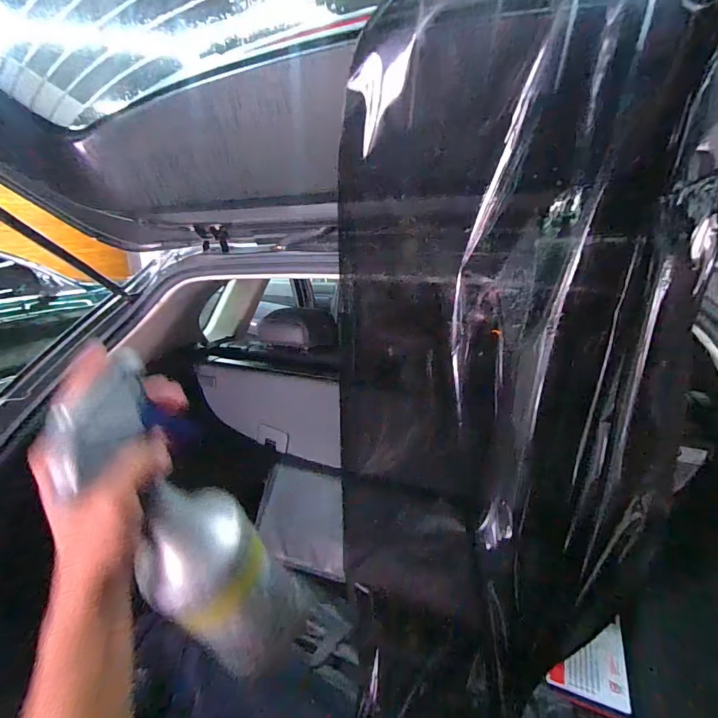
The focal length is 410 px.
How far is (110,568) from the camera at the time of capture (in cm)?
26.4

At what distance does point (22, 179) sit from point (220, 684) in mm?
876

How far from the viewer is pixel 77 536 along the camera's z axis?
9.87 inches

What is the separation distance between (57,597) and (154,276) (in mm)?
843

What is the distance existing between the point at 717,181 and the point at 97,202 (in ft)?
3.170

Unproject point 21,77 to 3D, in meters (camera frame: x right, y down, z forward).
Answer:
(-0.497, -0.415, 0.607)

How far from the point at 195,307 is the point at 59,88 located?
1.675 feet

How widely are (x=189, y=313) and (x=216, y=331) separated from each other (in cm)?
25.3

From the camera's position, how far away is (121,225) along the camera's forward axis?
0.869 m

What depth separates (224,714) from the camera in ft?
1.115

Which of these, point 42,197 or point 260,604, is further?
point 42,197

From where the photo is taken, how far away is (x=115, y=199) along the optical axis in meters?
0.799

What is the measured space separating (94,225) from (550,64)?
962 millimetres

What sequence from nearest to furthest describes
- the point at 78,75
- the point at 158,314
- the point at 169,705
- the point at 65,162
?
1. the point at 169,705
2. the point at 78,75
3. the point at 65,162
4. the point at 158,314

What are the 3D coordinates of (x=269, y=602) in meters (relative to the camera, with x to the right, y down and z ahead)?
(-0.078, 0.214, 0.362)

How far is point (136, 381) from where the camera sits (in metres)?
0.307

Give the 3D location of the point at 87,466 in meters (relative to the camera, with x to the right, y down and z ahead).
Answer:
(-0.164, 0.065, 0.249)

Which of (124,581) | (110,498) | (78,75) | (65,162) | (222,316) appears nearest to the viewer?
(110,498)

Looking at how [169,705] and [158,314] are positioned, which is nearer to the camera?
[169,705]

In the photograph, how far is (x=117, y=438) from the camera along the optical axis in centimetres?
27.1

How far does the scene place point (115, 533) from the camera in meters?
0.259

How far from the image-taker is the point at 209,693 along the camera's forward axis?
0.339 metres

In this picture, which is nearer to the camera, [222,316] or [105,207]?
[105,207]
